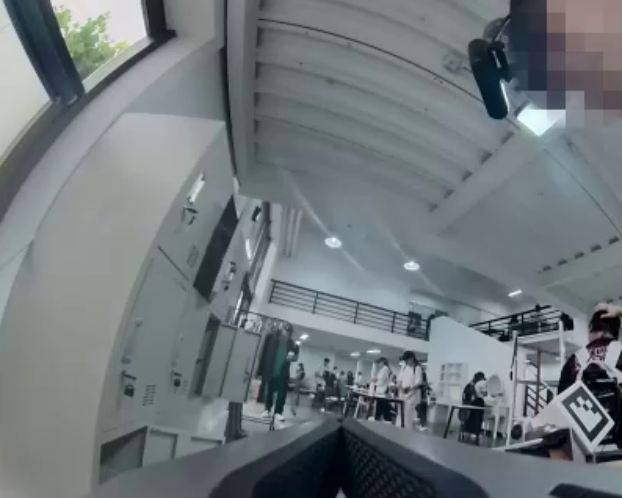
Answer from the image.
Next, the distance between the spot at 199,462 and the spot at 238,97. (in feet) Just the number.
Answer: 6.2
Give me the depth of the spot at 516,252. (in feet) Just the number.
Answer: 7.4
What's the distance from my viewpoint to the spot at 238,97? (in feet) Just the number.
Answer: 5.0
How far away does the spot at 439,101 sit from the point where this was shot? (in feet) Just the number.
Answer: 4.4
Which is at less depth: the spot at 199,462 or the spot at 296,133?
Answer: spot at 199,462
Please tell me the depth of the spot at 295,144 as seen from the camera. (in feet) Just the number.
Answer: 6.7
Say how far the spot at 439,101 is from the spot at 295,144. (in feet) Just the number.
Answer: 3.9
